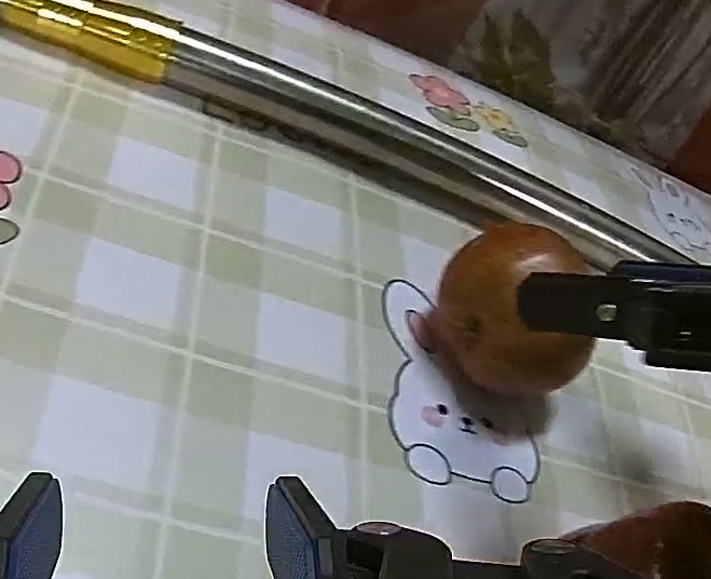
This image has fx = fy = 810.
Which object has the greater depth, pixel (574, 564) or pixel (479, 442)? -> pixel (479, 442)
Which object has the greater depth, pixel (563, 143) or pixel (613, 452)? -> pixel (563, 143)
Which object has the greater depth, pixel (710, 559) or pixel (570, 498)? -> pixel (570, 498)
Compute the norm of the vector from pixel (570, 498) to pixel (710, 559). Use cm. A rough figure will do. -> 8 centimeters
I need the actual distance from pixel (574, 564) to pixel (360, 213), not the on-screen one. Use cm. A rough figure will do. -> 28 centimeters
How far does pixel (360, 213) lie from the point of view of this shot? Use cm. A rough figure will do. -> 36 centimeters
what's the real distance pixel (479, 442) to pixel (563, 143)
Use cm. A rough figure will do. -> 29 centimeters
